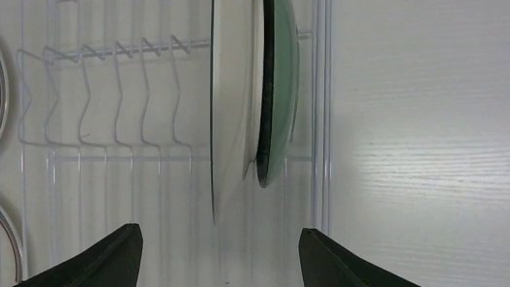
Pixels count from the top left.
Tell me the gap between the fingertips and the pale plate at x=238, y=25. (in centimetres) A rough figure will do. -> 10
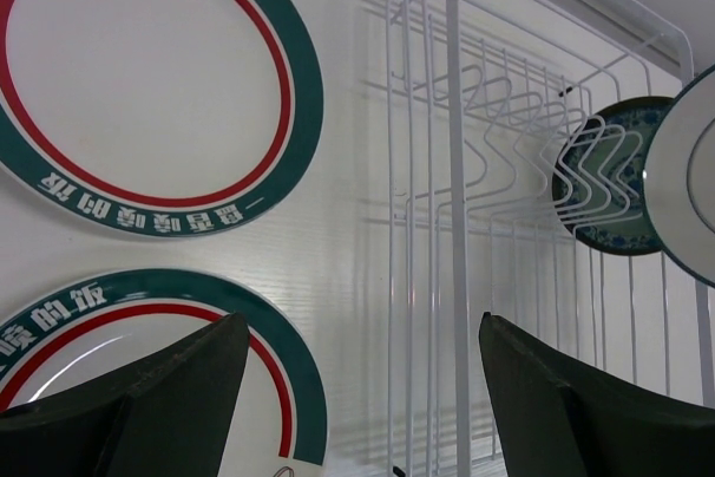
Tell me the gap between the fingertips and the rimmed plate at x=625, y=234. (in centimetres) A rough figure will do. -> 38
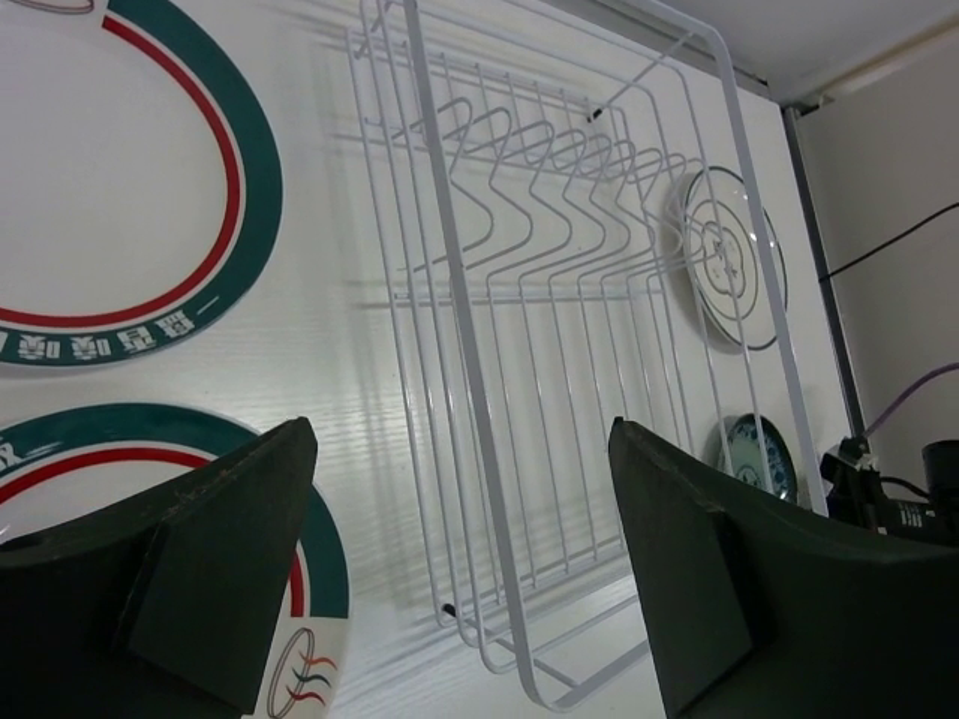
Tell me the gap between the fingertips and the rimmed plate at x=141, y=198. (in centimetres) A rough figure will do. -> 23
